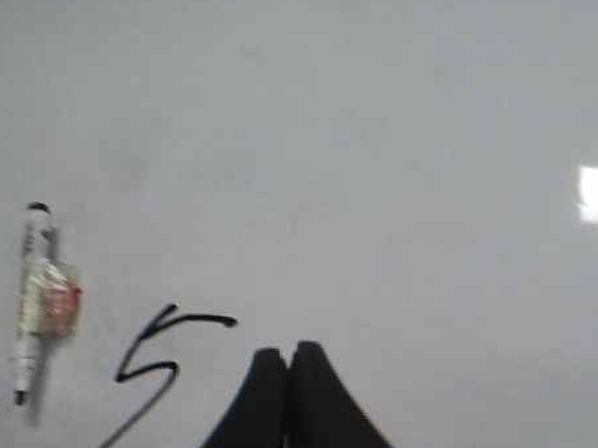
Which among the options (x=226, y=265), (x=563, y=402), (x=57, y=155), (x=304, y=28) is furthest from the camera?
(x=57, y=155)

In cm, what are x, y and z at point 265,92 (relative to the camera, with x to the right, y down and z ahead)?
(-2.1, -8.1, 39.2)

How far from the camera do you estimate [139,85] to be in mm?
455

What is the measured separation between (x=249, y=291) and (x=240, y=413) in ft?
0.825

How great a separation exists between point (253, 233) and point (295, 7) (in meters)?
0.156

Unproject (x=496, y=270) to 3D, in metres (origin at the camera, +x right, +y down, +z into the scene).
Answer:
(0.086, 0.020, 0.283)

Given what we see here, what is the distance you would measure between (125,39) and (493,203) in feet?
1.045

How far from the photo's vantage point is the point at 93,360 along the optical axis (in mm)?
370

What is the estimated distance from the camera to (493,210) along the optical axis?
295 mm

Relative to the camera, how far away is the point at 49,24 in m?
0.548

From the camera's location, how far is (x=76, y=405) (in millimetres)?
362

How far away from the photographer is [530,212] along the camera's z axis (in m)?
0.286

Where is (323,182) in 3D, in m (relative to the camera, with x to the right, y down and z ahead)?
(0.013, -0.022, 0.345)

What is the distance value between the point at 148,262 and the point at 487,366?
206 mm

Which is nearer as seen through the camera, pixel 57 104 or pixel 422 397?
pixel 422 397

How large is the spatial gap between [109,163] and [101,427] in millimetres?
177

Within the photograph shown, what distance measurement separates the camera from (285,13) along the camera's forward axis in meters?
0.412

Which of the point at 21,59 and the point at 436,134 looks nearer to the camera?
the point at 436,134

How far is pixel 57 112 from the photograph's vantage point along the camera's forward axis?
19.37 inches

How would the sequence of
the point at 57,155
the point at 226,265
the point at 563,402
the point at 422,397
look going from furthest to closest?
the point at 57,155
the point at 226,265
the point at 422,397
the point at 563,402

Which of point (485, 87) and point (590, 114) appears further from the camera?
point (485, 87)

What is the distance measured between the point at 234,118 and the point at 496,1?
6.42 inches

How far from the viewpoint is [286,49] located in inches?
15.69
